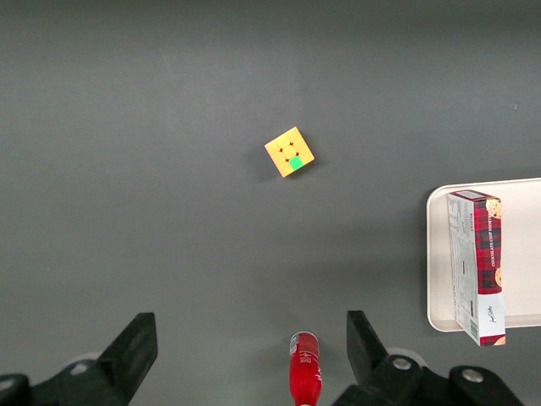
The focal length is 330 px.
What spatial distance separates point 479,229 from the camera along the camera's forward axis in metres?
0.479

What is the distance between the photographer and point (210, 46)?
520 mm

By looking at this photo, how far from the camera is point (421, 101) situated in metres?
0.528

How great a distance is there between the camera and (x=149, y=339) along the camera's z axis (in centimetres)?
14.2

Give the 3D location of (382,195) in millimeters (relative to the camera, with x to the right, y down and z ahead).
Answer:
(186, -20, 556)

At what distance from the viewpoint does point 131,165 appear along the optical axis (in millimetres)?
555

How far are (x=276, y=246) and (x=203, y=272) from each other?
0.141 metres

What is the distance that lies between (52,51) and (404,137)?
1.930 ft

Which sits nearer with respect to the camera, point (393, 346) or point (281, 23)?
point (281, 23)

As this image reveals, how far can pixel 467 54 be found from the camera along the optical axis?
1.687 ft

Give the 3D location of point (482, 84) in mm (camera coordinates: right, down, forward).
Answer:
(335, -197, 521)

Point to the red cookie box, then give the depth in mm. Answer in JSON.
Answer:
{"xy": [480, 265], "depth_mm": 489}

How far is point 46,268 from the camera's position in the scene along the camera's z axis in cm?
59.2

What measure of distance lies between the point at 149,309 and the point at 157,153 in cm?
28.5

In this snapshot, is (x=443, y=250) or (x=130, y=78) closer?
(x=130, y=78)

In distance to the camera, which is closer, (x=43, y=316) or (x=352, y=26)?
(x=352, y=26)

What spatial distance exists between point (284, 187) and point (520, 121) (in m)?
0.398

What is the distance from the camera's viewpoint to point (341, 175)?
552mm
